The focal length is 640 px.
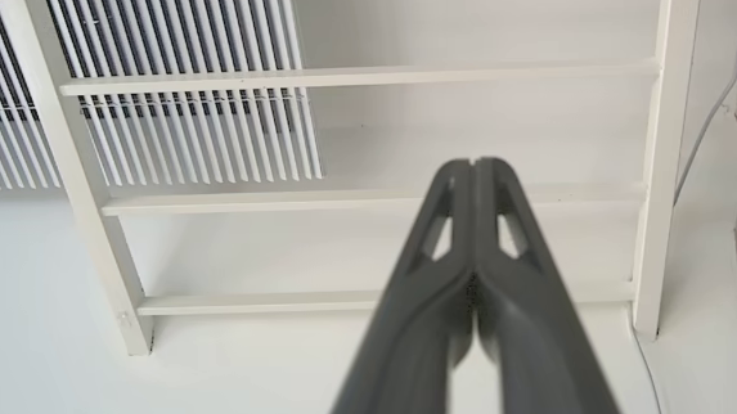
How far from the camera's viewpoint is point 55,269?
1101mm

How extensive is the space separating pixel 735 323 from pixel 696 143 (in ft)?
1.020

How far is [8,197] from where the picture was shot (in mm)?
1132

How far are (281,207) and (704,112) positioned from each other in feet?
2.209

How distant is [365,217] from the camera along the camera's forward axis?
3.432 feet

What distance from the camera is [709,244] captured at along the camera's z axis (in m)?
1.059

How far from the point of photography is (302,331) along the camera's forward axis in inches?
41.08

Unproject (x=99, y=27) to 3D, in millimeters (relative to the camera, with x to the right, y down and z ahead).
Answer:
(-356, -240, 866)

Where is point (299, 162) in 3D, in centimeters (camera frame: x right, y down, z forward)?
(-10.6, -6.9, 98.5)

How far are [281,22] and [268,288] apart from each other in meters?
0.424

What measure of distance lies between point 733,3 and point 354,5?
0.541 m

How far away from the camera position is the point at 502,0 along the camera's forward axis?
2.821 feet

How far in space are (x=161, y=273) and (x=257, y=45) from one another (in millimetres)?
413

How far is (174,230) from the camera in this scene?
1.072 m

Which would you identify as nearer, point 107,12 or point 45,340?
point 107,12

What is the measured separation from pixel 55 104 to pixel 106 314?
36.5 centimetres

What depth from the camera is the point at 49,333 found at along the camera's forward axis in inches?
42.72

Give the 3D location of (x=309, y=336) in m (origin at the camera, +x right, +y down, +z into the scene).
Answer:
(-0.090, 0.199, 1.041)

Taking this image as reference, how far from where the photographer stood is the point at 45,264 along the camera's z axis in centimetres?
110.5
